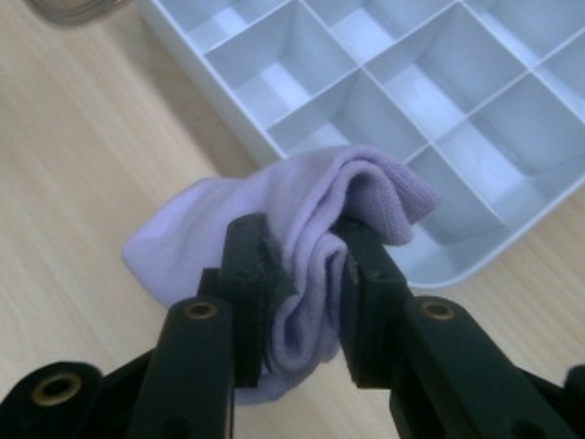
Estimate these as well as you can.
* **camera depth of the surface at (393, 353):** 76mm
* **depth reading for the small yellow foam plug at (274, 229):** no small yellow foam plug in this image
